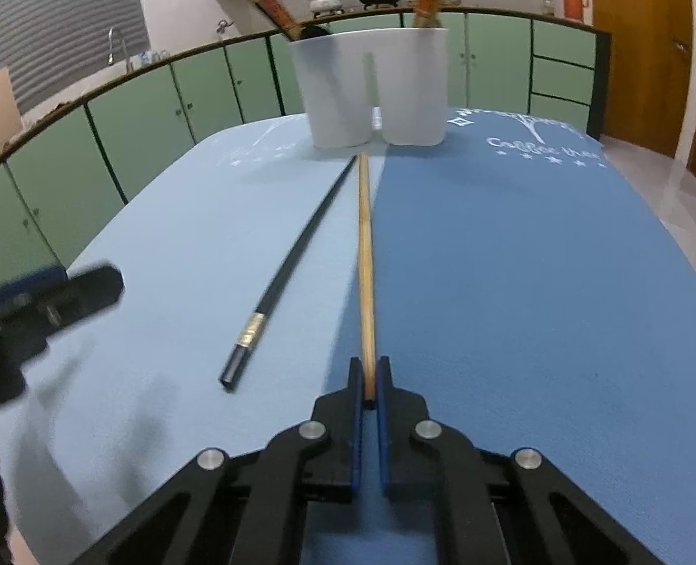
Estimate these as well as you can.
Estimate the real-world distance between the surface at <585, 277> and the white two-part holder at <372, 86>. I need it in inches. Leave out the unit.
9.9
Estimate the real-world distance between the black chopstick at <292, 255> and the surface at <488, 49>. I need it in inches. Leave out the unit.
72.8
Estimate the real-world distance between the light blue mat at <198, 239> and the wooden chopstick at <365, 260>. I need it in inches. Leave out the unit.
5.5
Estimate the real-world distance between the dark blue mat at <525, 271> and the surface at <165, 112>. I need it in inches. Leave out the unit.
66.0
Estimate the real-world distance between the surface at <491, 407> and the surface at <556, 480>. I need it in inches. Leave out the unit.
2.3
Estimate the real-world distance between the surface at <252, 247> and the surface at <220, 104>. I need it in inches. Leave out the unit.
70.9
